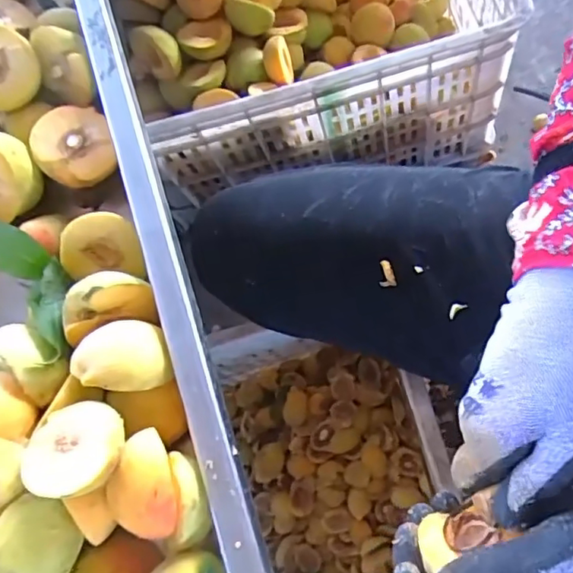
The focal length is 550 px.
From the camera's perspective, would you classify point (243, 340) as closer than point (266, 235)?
No

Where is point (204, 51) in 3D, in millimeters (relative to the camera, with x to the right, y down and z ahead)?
(-88, -270, 657)

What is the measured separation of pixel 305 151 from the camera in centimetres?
70.6

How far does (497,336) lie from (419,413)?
19.6 cm

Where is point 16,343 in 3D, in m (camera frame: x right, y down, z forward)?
(-0.170, 0.037, 0.393)

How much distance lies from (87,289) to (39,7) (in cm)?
29.5

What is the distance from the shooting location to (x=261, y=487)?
24.91 inches

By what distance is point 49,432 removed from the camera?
362 millimetres

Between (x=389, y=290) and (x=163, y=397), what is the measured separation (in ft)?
0.621

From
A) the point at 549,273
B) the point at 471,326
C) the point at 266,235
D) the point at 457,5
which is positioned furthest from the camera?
the point at 457,5

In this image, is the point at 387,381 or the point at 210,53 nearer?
the point at 387,381

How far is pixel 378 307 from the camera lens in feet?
1.479

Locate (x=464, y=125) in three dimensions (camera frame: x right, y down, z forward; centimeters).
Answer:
(24.4, -21.9, 71.7)

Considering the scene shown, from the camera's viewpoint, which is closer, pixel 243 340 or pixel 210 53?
pixel 243 340

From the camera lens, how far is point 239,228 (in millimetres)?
488

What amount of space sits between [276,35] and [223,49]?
6.6cm

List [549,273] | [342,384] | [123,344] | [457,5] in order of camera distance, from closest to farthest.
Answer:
[549,273], [123,344], [342,384], [457,5]

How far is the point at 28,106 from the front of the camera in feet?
1.579

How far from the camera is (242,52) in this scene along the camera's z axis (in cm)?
67.4

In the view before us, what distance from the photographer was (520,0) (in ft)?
1.842

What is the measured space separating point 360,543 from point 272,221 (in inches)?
13.76

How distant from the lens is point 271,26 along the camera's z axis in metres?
0.666

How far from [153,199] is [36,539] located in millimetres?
224
